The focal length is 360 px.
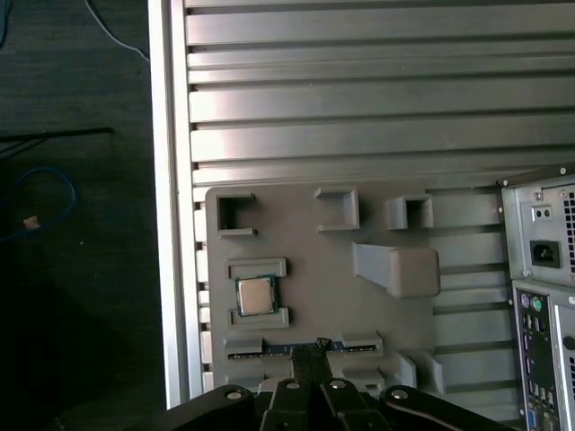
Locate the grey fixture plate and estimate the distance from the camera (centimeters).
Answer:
(306,260), 35.0 centimeters

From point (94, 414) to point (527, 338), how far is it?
1323 millimetres

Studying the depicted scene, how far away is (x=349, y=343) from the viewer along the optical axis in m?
0.324

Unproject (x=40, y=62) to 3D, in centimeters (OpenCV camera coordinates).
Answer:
(-85.3, -55.0, 122.3)

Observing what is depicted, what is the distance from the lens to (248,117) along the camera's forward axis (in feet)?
1.182

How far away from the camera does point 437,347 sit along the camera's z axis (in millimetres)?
358

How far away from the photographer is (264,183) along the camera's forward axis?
1.179 feet

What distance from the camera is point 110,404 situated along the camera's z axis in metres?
1.177

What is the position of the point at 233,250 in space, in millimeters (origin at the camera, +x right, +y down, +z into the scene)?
(-52, 29, 348)

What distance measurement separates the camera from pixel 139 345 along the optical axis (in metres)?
1.180

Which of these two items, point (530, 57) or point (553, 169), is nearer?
point (553, 169)

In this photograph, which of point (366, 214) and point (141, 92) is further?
point (141, 92)

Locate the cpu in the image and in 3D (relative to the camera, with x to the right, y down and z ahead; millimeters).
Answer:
(256, 294), at (-28, 70, 333)

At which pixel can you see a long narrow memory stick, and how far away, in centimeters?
(269, 352), 33.6 centimeters

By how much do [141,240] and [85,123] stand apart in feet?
1.478

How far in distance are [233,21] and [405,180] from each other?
240mm

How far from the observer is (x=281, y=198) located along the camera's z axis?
0.351 m

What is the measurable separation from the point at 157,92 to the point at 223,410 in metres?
0.337

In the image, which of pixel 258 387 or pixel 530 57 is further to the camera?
pixel 530 57

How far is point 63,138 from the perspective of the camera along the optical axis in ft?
3.975
